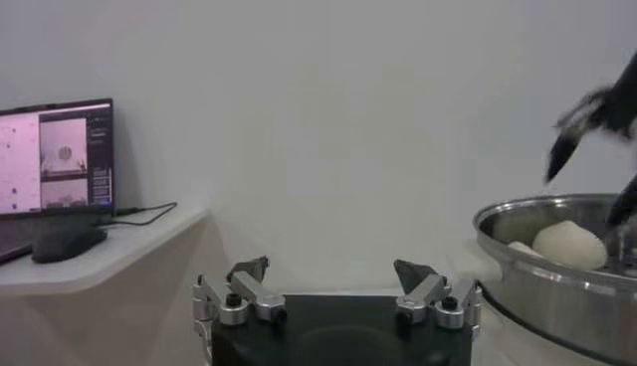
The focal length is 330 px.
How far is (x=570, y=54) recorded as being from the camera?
0.62 metres

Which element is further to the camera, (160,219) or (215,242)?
(215,242)

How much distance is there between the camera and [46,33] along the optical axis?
2.331 ft

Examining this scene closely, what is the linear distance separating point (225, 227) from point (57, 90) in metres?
0.48

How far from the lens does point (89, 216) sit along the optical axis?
67.1cm

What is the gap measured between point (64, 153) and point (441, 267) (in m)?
0.84

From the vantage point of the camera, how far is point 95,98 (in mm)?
719

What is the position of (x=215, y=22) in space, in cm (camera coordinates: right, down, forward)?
(-21.3, -34.3, 67.4)

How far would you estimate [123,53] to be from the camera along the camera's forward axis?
0.70 metres

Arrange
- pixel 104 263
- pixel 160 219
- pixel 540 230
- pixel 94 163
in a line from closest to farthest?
1. pixel 104 263
2. pixel 540 230
3. pixel 160 219
4. pixel 94 163

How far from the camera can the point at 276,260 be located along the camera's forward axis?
72.4cm

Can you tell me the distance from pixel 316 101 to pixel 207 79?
235 millimetres

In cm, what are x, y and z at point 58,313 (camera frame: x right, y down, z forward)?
(-63.3, 30.4, 79.1)

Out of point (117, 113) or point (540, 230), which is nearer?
point (540, 230)

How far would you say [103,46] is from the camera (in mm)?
702

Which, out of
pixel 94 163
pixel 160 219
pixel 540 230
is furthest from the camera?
pixel 94 163

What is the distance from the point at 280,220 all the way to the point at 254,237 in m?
0.07

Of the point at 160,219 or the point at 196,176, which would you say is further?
the point at 196,176

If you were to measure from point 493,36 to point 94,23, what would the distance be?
82.6 cm

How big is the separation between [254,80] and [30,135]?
0.51m

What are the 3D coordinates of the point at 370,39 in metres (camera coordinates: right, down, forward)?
(0.104, -0.297, 0.653)

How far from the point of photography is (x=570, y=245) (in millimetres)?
412

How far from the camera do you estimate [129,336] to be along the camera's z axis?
2.560 feet
